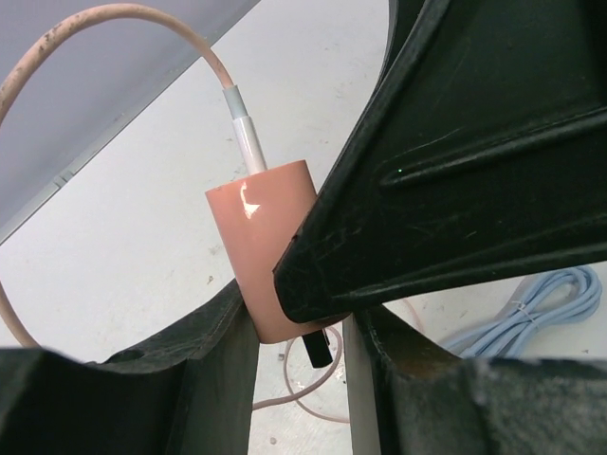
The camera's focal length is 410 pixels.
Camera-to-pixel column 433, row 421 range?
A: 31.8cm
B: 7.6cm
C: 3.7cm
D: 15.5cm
C
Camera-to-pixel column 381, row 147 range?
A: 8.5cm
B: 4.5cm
A
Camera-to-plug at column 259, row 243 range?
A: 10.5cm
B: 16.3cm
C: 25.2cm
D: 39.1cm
A
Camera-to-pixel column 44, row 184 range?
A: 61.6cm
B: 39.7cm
A
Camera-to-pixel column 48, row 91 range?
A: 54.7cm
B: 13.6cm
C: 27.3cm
A
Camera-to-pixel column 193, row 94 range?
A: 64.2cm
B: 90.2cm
A
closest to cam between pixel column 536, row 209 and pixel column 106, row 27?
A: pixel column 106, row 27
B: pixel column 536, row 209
B
